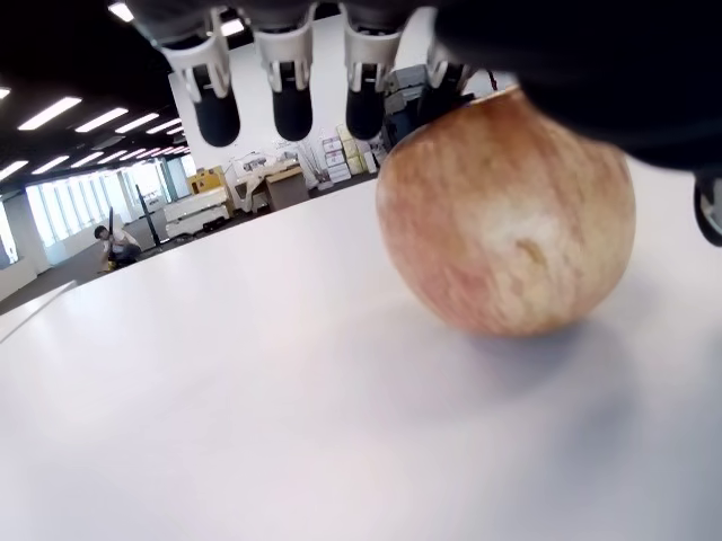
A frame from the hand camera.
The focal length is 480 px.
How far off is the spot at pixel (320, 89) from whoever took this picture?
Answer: Approx. 498.3 cm.
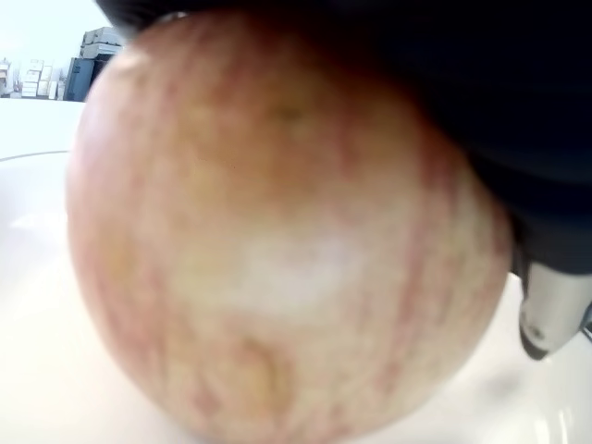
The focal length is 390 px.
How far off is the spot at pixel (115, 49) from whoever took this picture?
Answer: Approx. 382.0 cm.
